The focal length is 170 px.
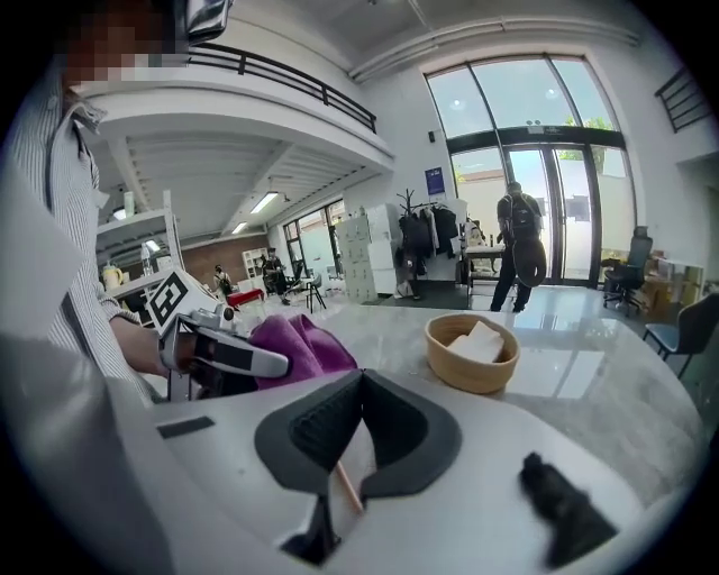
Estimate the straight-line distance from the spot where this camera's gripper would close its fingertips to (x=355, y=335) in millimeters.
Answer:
487

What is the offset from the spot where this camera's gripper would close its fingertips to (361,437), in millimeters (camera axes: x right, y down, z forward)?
(4, 204, 127)

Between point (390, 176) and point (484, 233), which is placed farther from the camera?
point (390, 176)

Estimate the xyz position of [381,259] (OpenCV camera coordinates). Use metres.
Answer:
(0.344, -0.502, 3.154)

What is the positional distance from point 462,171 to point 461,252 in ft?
5.175

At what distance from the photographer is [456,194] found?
257.6 cm

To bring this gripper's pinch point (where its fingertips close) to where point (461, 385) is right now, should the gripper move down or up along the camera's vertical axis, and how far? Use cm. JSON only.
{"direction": "down", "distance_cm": 14.4}

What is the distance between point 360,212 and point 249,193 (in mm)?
2335

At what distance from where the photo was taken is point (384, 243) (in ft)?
9.867

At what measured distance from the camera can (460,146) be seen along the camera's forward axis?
2310mm

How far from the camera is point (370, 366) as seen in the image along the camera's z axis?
41.0cm

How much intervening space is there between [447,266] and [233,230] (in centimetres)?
626.3

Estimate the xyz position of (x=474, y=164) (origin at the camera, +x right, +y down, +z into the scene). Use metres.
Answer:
(2.000, -2.195, 2.335)

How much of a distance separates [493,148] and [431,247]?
2.215 meters

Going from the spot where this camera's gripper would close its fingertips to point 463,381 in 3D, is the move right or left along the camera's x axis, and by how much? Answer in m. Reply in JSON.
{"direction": "right", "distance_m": 0.200}

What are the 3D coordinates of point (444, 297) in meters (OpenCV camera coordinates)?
(1.266, 0.162, 2.503)

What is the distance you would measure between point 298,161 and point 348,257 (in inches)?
84.52

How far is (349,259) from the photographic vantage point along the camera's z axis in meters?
3.725

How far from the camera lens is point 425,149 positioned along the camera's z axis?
2484mm

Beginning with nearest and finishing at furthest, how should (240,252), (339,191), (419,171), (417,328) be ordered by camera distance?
1. (417,328)
2. (419,171)
3. (339,191)
4. (240,252)

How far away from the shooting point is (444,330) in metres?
0.413

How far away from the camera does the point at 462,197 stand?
2650 mm

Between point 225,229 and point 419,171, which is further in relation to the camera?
point 225,229

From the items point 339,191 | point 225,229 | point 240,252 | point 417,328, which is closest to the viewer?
point 417,328

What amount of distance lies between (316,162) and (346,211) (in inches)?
55.55

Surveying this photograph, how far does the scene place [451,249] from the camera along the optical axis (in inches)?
104.39

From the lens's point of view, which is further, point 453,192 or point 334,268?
point 334,268
